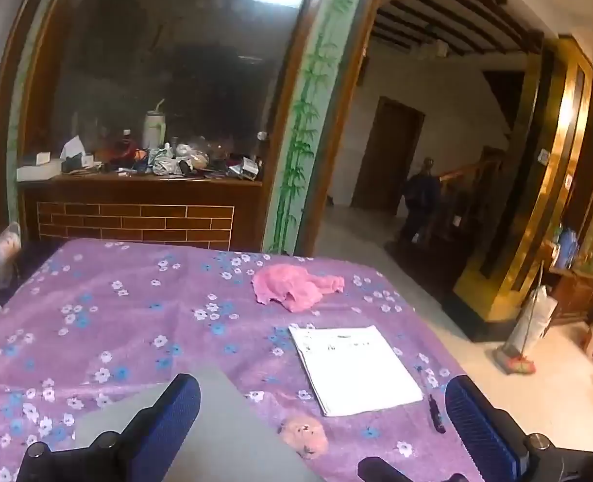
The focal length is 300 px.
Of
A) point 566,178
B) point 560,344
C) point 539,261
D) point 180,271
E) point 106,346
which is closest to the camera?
point 106,346

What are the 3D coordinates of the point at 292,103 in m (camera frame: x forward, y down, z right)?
(1.201, -0.601, -0.029)

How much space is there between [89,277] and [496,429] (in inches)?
26.95

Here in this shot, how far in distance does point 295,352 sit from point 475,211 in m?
3.387

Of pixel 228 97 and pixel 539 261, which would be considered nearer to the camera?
pixel 228 97

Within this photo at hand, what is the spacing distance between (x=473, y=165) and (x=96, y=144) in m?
3.639

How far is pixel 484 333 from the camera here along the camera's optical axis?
200.2 cm

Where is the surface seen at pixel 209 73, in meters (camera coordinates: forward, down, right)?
(1.185, -0.784, -0.408)

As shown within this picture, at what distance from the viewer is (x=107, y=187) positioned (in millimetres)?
1056

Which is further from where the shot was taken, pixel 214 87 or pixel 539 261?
pixel 539 261

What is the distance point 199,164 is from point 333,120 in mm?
616

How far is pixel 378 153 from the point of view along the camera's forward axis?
4466 mm

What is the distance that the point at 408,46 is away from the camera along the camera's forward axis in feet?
10.188

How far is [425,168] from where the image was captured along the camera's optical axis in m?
3.076

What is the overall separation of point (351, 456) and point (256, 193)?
1114mm

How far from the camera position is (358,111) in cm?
415.3

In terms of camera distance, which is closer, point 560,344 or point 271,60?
point 271,60

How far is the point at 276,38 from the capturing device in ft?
3.849

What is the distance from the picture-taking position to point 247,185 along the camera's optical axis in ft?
4.091

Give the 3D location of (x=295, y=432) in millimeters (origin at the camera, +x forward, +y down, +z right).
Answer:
(293, 218, -6)

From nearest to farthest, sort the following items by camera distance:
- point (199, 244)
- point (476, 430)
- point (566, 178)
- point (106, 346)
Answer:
1. point (476, 430)
2. point (106, 346)
3. point (199, 244)
4. point (566, 178)

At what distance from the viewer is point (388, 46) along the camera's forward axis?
334.7cm

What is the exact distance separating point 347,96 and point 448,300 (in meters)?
2.023
